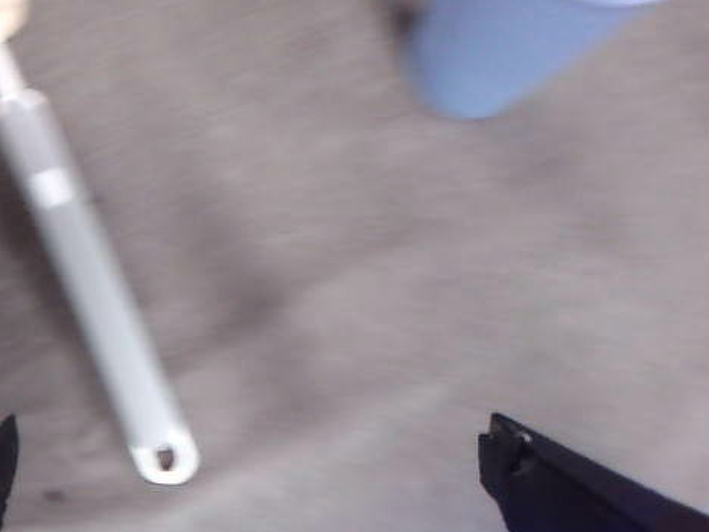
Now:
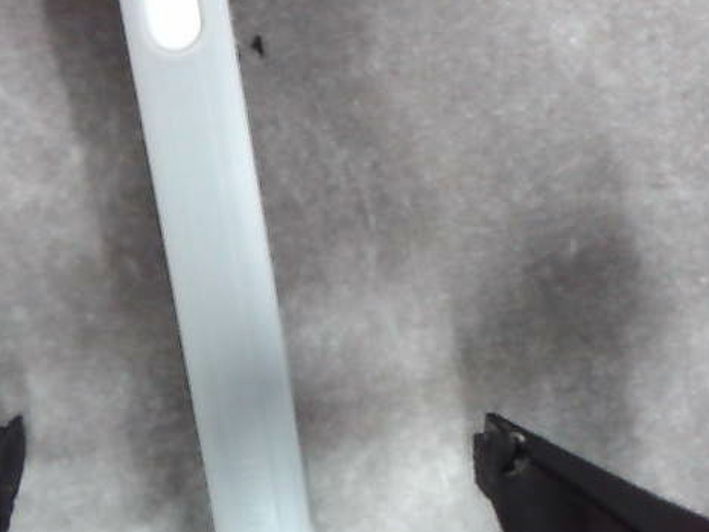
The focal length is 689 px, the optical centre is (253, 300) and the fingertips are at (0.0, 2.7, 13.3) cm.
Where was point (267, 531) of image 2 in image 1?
[149, 411]
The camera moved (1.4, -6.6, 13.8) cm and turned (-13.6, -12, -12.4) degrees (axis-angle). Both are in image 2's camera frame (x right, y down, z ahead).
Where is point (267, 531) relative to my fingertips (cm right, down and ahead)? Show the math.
In image 1: (149, 411)
Lens distortion: small
Corrected for the turn = (149, 411) rotated by (13.6, 12, 12.4) degrees = (291, 238)
Parallax in y = 238 - 531 = -293 px
Pixels from centre = 238 - 300 = -62 px
Depth = (focal length · move down - pixels from centre · move ahead) / parallax = (689 · (-6.6) - (-62) · 13.8) / (-293) = (-4547.4 - (-855.6)) / (-293) = -3691.8 / (-293) = 12.6 cm
Right of the camera = (x - centre x) · depth / focal length = (267 - 253) · 12.6 / 689 = 0.3 cm
Down from the camera = (y - centre y) · depth / focal length = (531 - 300) · 12.6 / 689 = 4.2 cm
From the fingertips = (right, down, depth) - fingertips = (0.3, 4.2, 12.6) - (0.0, 2.7, 13.3) = (0.3, 1.5, -0.7) cm
Is that point where the fingertips would close? maybe
